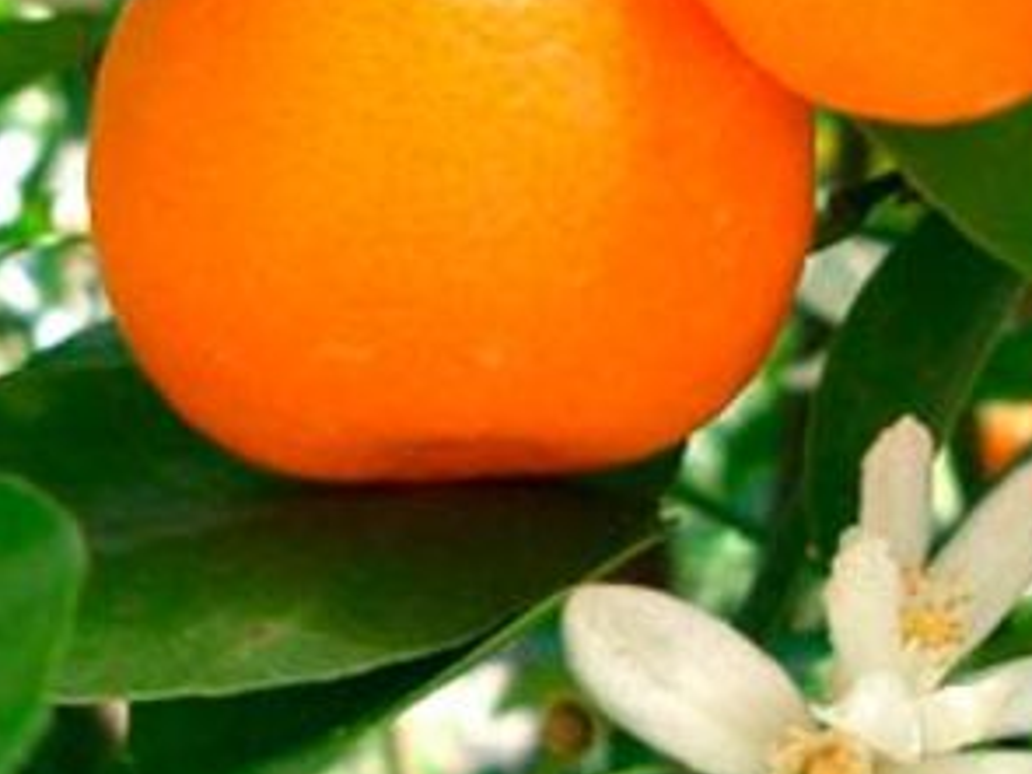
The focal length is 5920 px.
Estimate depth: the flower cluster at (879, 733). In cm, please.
29.8 centimetres
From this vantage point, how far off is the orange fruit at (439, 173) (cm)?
28.3 centimetres
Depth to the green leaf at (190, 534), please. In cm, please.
30.0 centimetres
